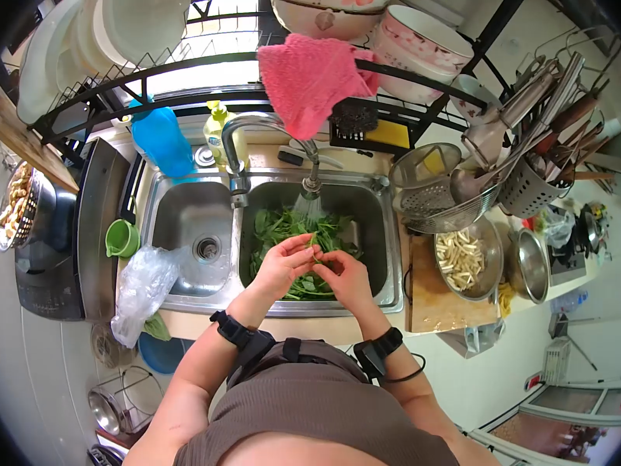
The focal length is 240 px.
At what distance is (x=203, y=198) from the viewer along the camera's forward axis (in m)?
0.74

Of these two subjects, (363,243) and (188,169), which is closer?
(188,169)

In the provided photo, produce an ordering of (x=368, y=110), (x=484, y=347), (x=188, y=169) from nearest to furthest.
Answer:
1. (x=368, y=110)
2. (x=188, y=169)
3. (x=484, y=347)

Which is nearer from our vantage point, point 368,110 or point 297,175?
point 368,110

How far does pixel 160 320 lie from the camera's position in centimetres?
52.1

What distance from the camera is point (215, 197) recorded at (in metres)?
0.75

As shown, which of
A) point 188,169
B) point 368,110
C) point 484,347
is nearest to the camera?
point 368,110

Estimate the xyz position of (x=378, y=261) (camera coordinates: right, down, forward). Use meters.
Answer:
(0.204, 0.084, 0.692)

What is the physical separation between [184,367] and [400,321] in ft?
1.78

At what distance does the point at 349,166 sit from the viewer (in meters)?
0.71

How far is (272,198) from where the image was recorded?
0.82 m

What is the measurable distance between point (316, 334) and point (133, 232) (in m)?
0.57

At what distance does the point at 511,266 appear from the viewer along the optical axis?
64.9cm

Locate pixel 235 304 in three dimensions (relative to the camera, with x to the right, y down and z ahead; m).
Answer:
(-0.124, 0.115, 0.366)

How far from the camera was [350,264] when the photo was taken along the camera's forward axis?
0.42 meters

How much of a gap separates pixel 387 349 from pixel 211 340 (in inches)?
11.43

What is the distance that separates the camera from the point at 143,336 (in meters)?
0.99

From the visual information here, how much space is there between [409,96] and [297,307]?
50.4 cm

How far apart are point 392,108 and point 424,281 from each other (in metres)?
0.48

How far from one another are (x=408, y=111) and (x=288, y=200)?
503mm

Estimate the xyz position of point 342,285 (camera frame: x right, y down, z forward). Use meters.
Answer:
(0.055, 0.092, 0.405)

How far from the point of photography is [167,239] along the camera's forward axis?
2.408 feet
